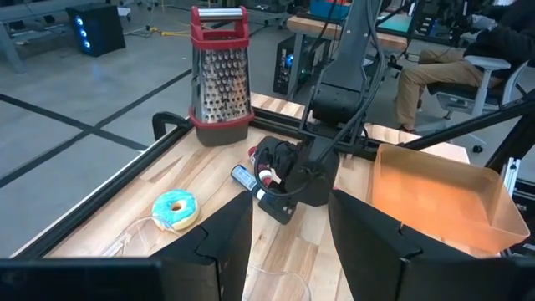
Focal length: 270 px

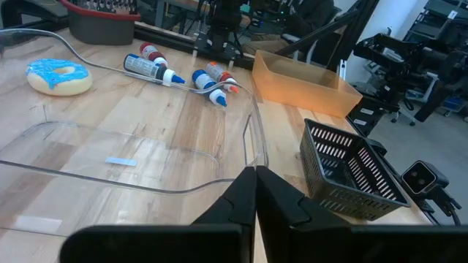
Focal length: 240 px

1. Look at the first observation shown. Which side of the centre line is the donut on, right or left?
left
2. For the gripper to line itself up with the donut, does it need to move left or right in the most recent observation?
left
